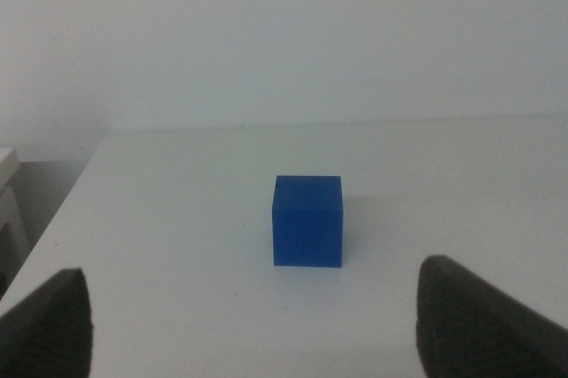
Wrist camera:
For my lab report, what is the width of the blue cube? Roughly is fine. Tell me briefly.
It measures about 0.05 m.
